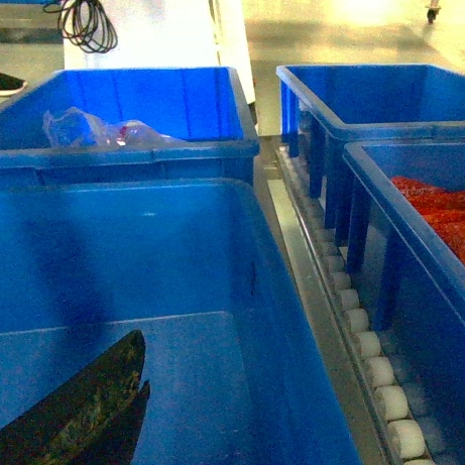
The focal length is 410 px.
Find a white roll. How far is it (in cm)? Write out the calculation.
Location: (407, 438)
Edge pixels: (393, 443), (422, 434)
Size in pixels = √((422 − 393)² + (443 − 434)²) = 30 px
Real size ≈ 2.6 cm
Distance from the camera = focal length × real size / size in pixels = 410 × 2.6 / 30 = 35.5 cm
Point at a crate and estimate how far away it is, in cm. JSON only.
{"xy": [197, 106], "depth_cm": 86.9}
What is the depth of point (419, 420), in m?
0.36
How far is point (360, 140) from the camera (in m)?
0.47
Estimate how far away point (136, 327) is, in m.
0.43
